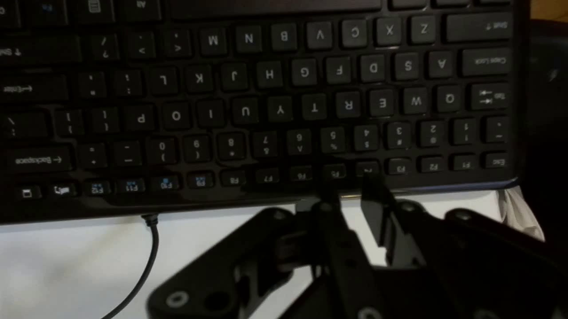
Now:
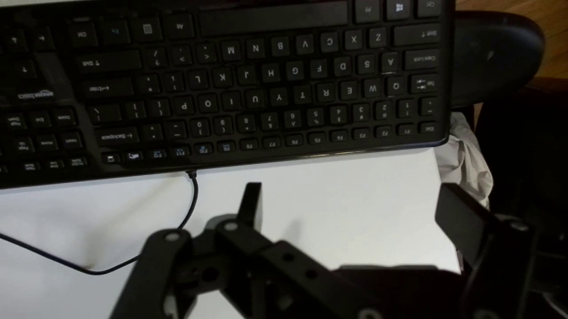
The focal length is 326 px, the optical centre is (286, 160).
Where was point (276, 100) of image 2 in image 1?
[276, 114]
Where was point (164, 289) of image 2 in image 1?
on the gripper
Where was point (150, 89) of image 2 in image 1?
[92, 92]
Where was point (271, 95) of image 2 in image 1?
[269, 107]
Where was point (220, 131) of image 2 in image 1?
[193, 157]
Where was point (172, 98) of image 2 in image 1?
[124, 107]
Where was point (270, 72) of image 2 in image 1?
[269, 74]
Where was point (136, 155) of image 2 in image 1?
[66, 189]
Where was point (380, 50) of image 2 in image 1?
[427, 47]
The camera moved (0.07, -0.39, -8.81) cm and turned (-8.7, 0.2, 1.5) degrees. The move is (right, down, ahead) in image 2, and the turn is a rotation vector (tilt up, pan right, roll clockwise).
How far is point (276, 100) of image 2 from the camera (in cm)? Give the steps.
In image 1: (276, 114)
Lens distortion: small
With the camera's turn undone = (276, 114) rotated by (8.7, -0.2, -1.5) degrees = (273, 62)
Disparity in y = 62 − 100 = -38 px
Pixels from centre = 62 − 160 = -98 px
Depth = (focal length × move down − pixels from centre × move ahead) ÷ disparity = (326 × (-0.39) − (-98) × (-8.81)) ÷ (-38) = (-127.14 − 863.38) ÷ (-38) = -990.52 ÷ (-38) = 26.1 cm
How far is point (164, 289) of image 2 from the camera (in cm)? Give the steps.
In image 1: it moves with the camera, so can't triangulate
Estimated depth ≈ 8.5 cm
